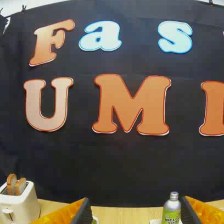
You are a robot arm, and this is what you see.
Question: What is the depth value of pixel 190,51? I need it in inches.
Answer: 30.9 in

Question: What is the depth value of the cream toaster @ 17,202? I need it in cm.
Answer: 43.1 cm

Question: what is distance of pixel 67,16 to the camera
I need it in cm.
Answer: 89.6 cm

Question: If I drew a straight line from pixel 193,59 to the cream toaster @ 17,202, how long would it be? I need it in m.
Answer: 0.986 m

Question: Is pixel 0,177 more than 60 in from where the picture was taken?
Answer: Nope

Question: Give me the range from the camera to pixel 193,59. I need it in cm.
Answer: 78.0 cm

